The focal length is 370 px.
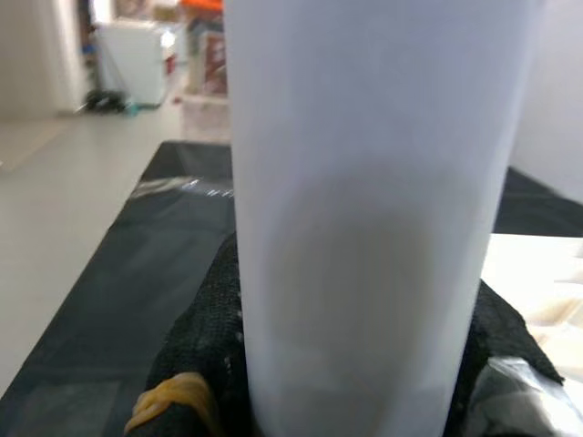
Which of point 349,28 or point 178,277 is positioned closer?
point 349,28

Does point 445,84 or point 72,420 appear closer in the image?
point 445,84

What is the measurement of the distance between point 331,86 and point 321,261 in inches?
1.04

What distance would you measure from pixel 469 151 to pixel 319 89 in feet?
0.077

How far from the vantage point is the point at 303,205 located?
56 millimetres

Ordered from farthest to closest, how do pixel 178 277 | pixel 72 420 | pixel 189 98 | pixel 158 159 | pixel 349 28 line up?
1. pixel 189 98
2. pixel 158 159
3. pixel 178 277
4. pixel 72 420
5. pixel 349 28

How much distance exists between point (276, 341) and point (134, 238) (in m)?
0.442

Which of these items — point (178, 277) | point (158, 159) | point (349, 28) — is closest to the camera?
point (349, 28)

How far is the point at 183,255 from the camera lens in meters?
0.434

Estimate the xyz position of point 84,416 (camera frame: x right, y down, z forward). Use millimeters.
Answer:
(-151, 145, 258)

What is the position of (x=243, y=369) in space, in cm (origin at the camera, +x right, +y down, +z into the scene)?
(-0.9, 2.6, 6.0)

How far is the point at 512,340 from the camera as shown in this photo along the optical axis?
0.198 ft

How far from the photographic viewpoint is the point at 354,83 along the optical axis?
49 millimetres

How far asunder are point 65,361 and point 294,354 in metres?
0.320

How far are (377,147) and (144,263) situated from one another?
1.346 feet

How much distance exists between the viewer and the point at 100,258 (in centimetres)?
41.4

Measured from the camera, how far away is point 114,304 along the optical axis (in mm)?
354

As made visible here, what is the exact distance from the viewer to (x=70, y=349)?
306 millimetres

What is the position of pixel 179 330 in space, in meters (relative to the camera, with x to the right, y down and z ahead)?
(-0.019, 0.019, 0.060)

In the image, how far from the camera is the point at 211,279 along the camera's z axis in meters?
0.069

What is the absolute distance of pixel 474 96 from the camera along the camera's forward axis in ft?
0.165

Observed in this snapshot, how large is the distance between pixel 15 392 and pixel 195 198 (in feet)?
1.074
